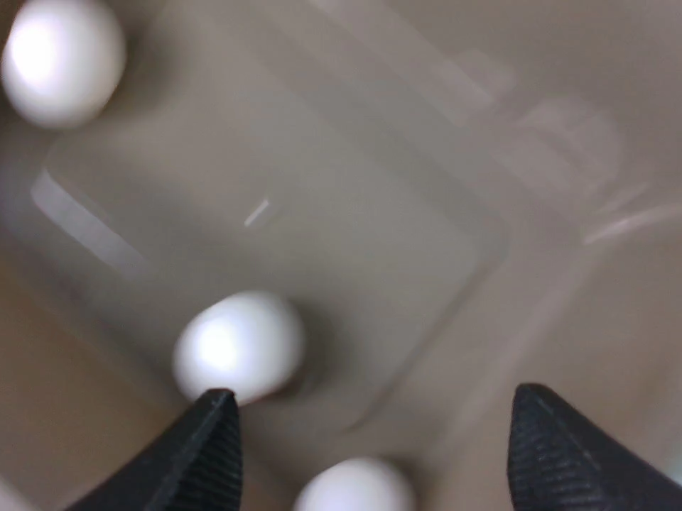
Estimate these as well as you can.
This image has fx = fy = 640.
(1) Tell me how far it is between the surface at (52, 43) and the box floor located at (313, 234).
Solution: 11.5 cm
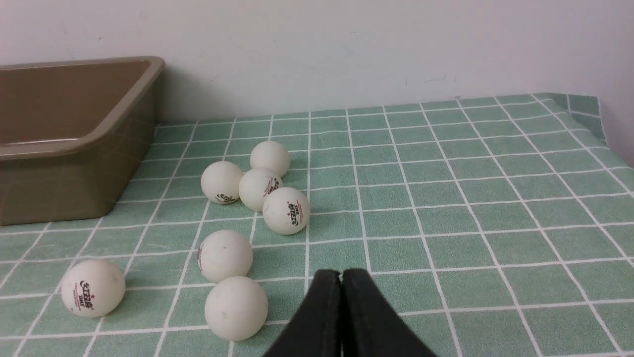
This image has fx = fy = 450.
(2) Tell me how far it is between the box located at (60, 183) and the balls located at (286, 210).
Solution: 19.9 cm
